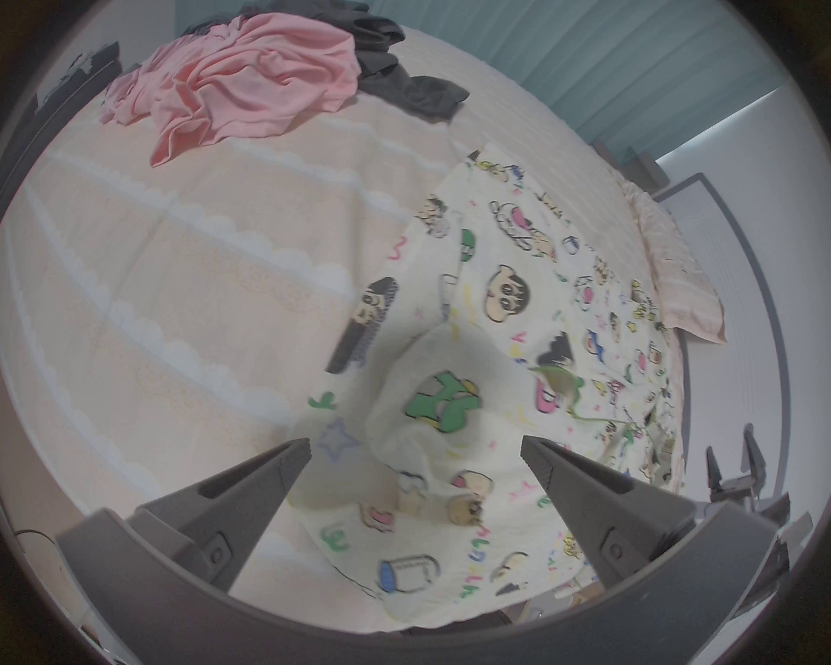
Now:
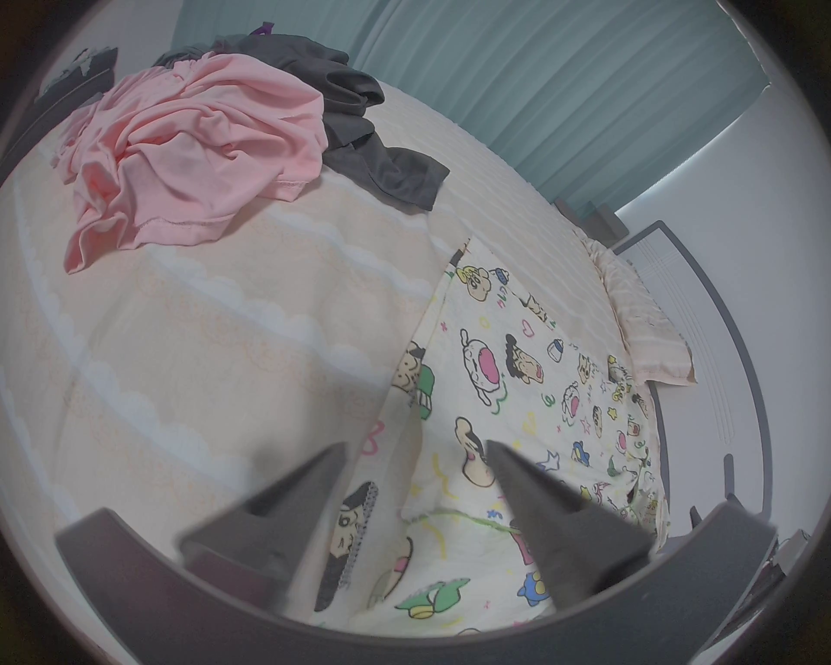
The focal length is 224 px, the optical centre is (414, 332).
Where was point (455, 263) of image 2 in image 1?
[473, 158]
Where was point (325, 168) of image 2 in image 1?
[359, 90]
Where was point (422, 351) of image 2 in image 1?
[441, 204]
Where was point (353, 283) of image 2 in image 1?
[386, 158]
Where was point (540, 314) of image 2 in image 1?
[555, 210]
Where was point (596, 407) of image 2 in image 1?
[614, 314]
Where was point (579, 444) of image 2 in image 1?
[593, 335]
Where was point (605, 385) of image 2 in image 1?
[626, 299]
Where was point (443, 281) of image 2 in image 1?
[461, 166]
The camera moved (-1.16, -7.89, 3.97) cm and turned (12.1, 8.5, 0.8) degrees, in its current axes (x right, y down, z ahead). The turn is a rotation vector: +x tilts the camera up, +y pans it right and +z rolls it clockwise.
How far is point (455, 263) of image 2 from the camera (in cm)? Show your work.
Same point in image 1: (473, 158)
Lens distortion: too large to triangulate
Estimated depth ≈ 20.6 cm
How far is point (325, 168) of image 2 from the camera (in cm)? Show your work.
Same point in image 1: (359, 90)
Lens distortion: too large to triangulate
Estimated depth ≈ 18.5 cm
